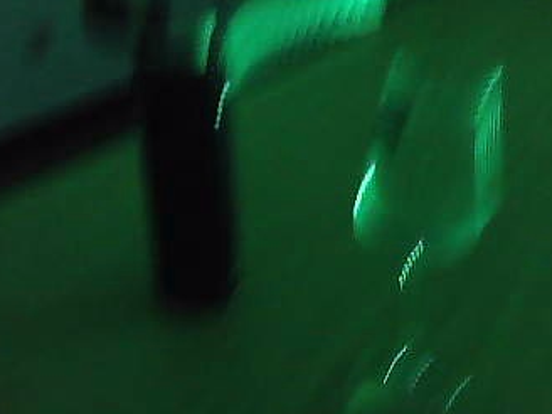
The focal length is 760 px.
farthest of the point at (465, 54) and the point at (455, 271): the point at (465, 54)
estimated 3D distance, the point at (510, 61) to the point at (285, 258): 25.4 in
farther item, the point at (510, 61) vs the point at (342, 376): the point at (510, 61)
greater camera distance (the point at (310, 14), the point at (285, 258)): the point at (310, 14)
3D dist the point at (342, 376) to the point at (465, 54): 30.5 in
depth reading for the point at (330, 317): 23.7 in
